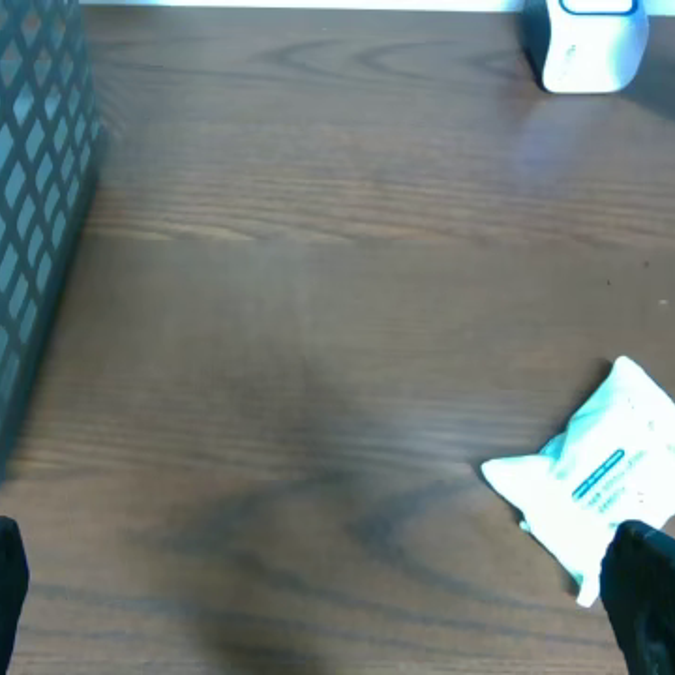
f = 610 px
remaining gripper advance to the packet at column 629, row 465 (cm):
19.4
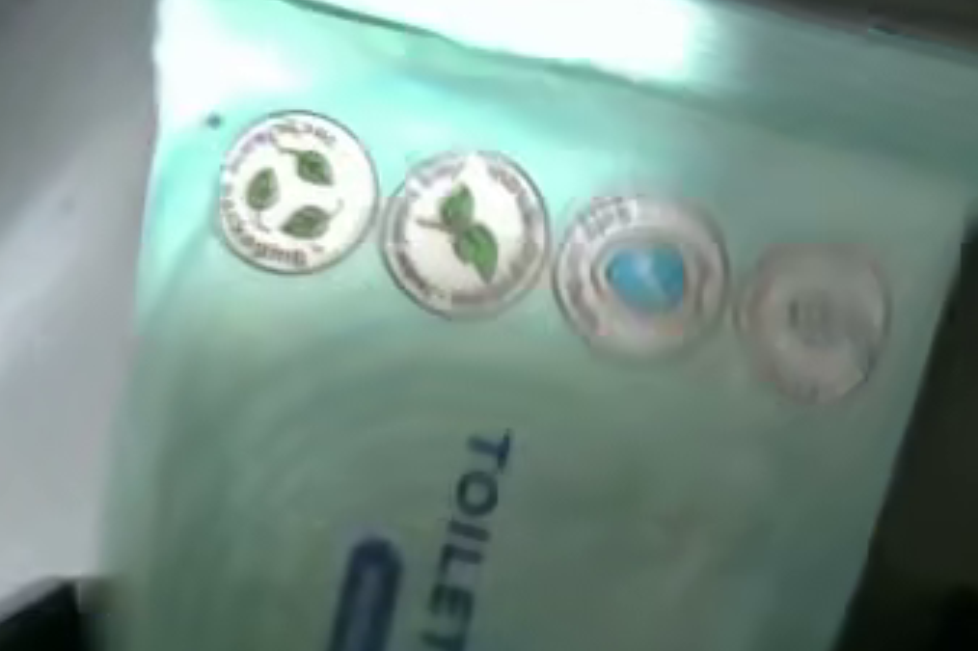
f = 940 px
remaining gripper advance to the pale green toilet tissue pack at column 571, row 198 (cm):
1.3
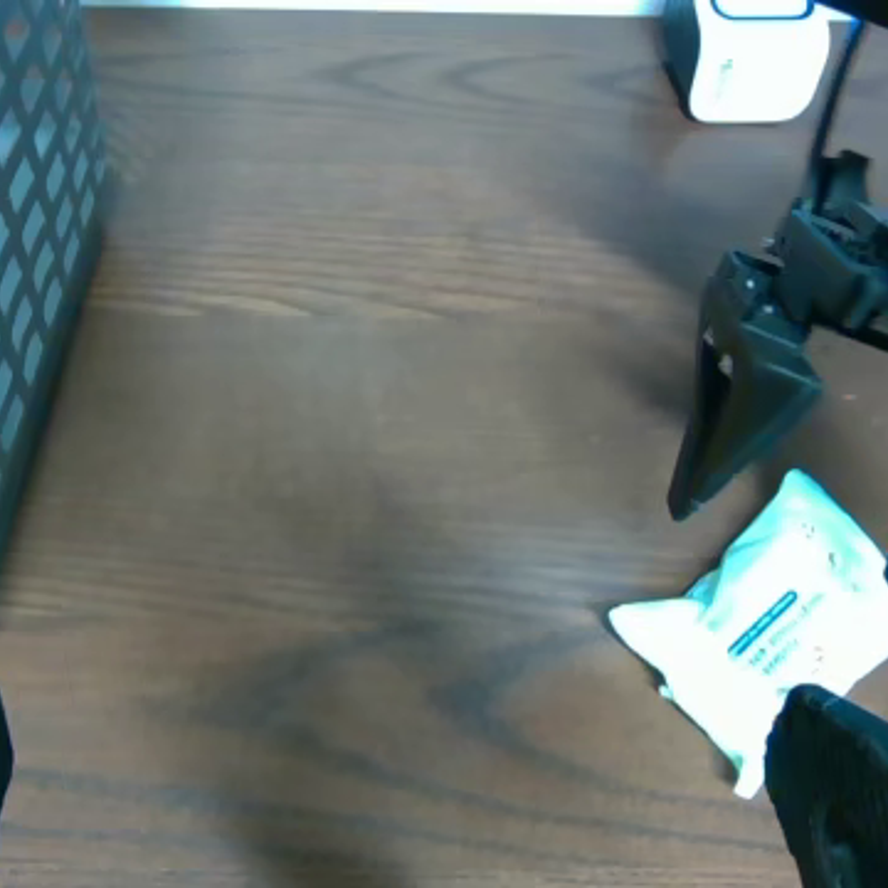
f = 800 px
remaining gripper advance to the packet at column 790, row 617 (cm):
19.3
